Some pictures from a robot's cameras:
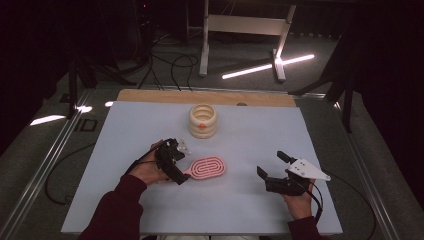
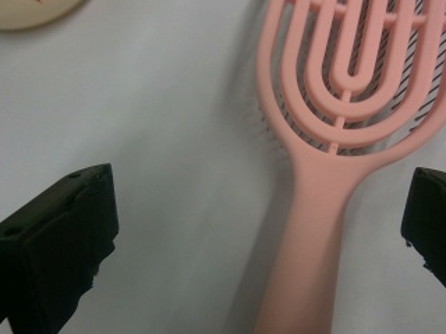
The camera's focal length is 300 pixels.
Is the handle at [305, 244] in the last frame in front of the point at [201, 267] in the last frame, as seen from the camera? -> Yes
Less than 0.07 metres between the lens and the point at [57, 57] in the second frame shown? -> No
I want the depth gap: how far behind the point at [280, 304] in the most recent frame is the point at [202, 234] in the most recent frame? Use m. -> 0.035 metres
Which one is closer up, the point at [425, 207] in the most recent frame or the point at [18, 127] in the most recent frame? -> The point at [425, 207] in the most recent frame
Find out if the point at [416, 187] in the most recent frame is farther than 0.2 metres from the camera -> No
